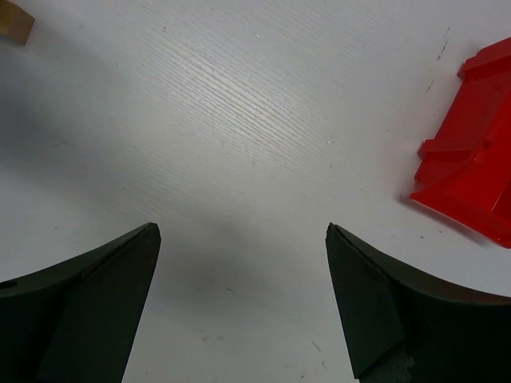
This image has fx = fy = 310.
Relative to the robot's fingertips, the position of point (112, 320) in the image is lower.
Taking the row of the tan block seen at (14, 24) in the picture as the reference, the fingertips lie below it.
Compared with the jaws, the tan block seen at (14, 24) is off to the left.
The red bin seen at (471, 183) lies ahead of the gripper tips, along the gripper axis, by 0.136 meters.
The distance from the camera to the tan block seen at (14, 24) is 0.247 meters.
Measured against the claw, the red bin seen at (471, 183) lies right.
